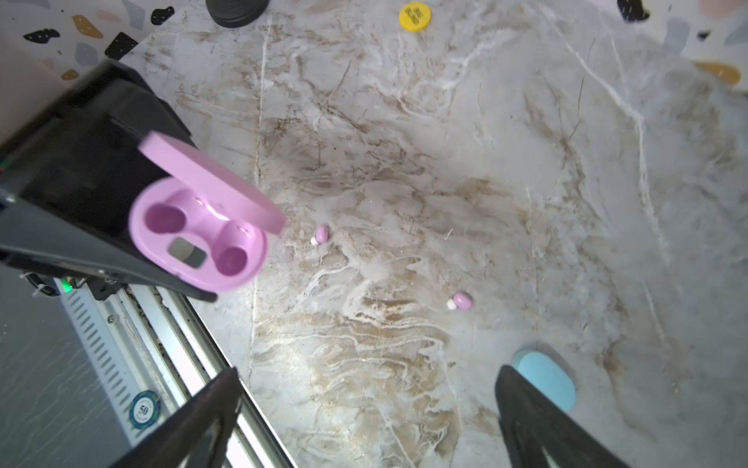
Which direction, right or left, do you sweep the tiny lilac earbud at pixel [320, 236] to get it closer to the gripper, as the camera sees it?
right

If this image were split down the middle into two tiles, which tile would lack the pink charging case at pixel [222, 223], right or left?
right

